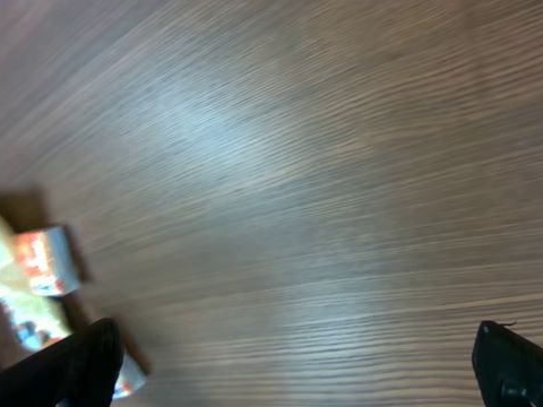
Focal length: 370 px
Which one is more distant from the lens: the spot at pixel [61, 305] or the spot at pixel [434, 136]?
spot at pixel [61, 305]
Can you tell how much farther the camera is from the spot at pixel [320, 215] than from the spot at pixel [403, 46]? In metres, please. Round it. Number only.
0.06
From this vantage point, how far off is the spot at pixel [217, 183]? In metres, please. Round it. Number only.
0.30
